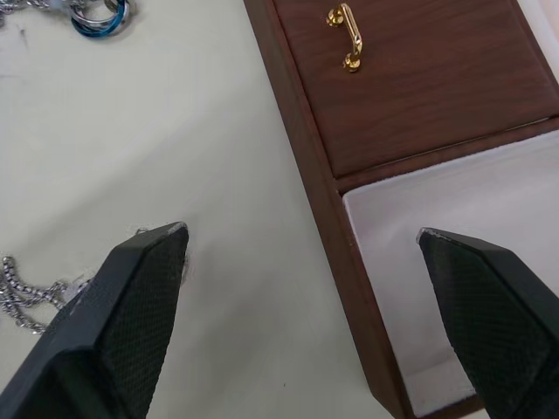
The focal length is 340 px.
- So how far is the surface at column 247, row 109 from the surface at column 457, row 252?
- In the real scene, the surface at column 247, row 109 and the surface at column 457, row 252 are separated by 8.5 cm, point to point.
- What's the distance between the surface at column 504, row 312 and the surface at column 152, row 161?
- The distance of the surface at column 504, row 312 from the surface at column 152, row 161 is about 10.9 cm.
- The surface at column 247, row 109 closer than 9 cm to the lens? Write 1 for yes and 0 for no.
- 0
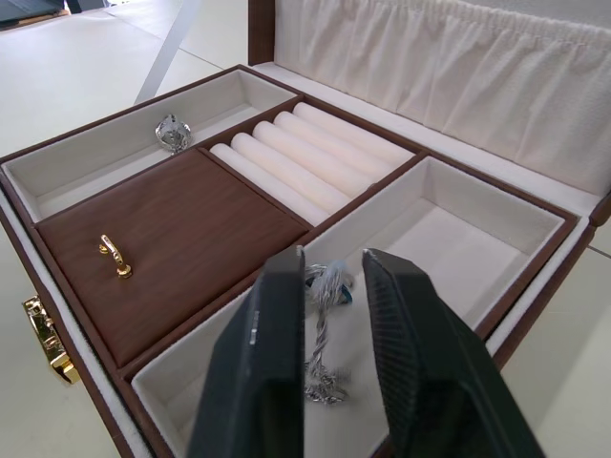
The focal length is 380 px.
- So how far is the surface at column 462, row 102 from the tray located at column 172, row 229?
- In the real scene, the surface at column 462, row 102 and the tray located at column 172, row 229 are separated by 15.3 cm, point to point.
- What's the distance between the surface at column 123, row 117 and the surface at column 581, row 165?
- The distance of the surface at column 123, row 117 from the surface at column 581, row 165 is about 23.0 cm.
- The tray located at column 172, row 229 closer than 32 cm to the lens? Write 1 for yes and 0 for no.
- 1
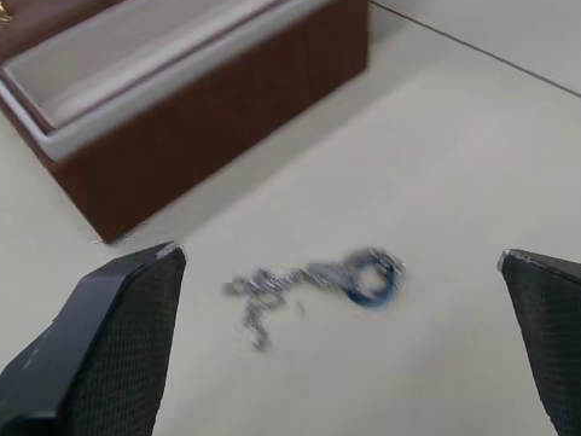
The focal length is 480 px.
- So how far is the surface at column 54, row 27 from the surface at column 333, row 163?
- In the real scene, the surface at column 54, row 27 and the surface at column 333, row 163 are separated by 14.2 cm, point to point.
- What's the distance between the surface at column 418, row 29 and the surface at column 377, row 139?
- The distance of the surface at column 418, row 29 from the surface at column 377, row 139 is about 9.8 cm.
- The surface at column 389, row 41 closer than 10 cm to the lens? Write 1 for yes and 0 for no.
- 0
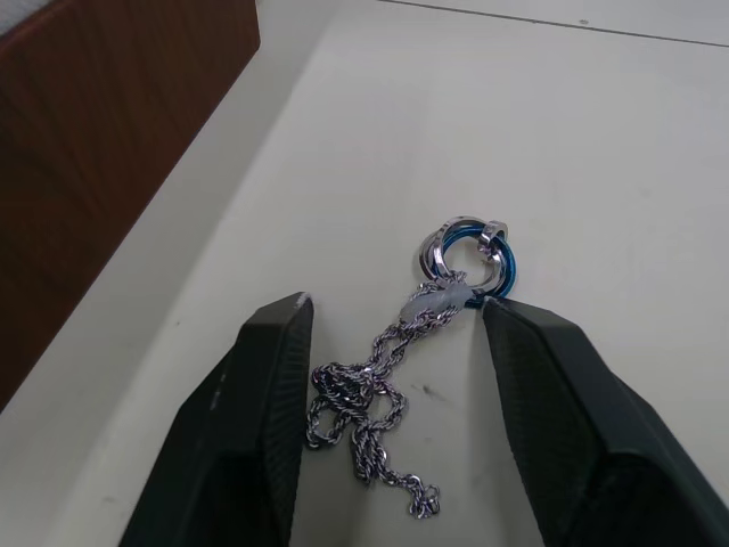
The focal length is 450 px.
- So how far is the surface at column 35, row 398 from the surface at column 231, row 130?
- In the real scene, the surface at column 35, row 398 and the surface at column 231, row 130 are separated by 9.1 cm, point to point.
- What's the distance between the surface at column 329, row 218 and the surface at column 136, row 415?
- The distance of the surface at column 329, row 218 from the surface at column 136, row 415 is about 6.4 cm.
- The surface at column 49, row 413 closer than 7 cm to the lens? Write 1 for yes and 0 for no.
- 0
